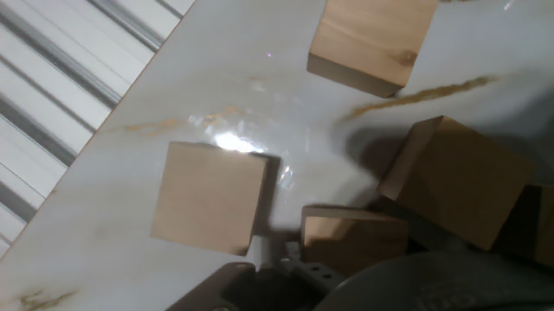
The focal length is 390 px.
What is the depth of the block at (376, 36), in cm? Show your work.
True size ~ 4.9 cm
Opposite edges: (322, 17), (418, 52)
Apparent size = sqrt((418 - 322)**2 + (52 - 17)**2) = 102 px
Distance from the camera = focal length * true size / apparent size = 390 * 4.9 / 102 = 18.7 cm
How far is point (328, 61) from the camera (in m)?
0.196
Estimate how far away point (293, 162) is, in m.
0.239
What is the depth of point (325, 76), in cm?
23.3
